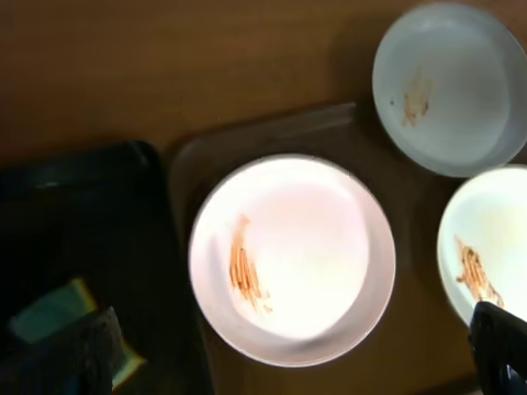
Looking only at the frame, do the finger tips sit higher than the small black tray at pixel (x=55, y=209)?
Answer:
No.
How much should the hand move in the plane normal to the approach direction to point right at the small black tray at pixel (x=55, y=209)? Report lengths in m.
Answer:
The gripper should go 0.228 meters left and 0.083 meters down.
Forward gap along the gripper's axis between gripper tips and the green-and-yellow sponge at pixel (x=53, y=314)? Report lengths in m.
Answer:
Estimated 0.156 meters.
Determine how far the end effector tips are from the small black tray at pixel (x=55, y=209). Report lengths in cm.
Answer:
It's 33.0 centimeters.
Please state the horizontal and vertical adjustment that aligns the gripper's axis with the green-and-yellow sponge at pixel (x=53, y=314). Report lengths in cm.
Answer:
Go 20.9 centimeters left and 15.0 centimeters down.
